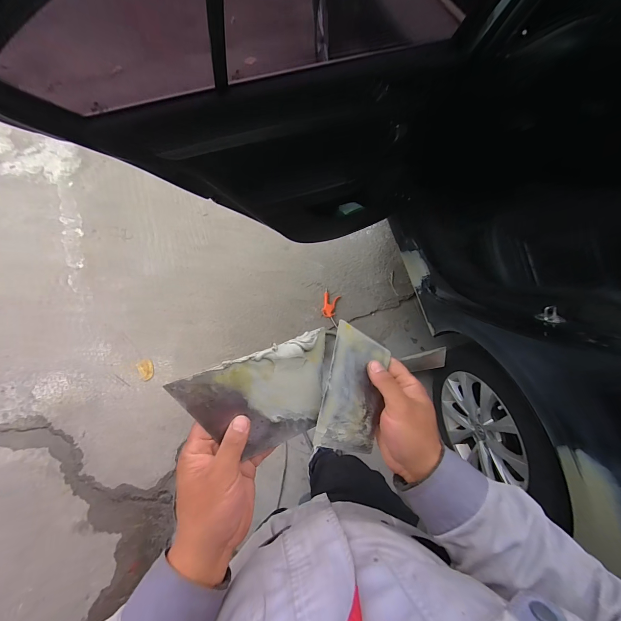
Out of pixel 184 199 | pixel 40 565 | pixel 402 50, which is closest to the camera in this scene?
pixel 402 50

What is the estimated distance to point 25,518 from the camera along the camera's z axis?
1199mm

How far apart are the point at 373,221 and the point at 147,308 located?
122.2 cm

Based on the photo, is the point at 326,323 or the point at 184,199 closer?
the point at 326,323

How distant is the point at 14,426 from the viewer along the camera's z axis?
1345 mm

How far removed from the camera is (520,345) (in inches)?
28.23

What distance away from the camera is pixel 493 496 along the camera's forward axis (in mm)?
295

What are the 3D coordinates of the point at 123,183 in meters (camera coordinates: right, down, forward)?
(-1.194, -0.812, 1.899)

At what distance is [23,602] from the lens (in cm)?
109.7

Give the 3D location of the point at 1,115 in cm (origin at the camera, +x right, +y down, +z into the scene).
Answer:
(-44.3, -27.9, 42.5)

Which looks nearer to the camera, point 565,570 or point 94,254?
point 565,570

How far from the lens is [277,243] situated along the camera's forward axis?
68.18 inches

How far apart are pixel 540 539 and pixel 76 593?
1.64 m

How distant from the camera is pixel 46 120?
0.47m

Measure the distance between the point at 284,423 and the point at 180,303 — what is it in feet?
4.60

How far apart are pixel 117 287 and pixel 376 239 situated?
1482mm

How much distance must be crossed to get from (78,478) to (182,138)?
4.734 feet

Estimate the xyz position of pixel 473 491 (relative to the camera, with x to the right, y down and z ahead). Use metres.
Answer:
(0.161, 0.179, 0.292)

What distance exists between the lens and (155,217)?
1807mm

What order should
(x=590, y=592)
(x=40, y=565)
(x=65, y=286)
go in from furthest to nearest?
(x=65, y=286) → (x=40, y=565) → (x=590, y=592)

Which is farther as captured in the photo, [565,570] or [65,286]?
[65,286]

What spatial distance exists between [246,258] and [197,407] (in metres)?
1.46

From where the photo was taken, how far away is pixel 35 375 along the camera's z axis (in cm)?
142.4
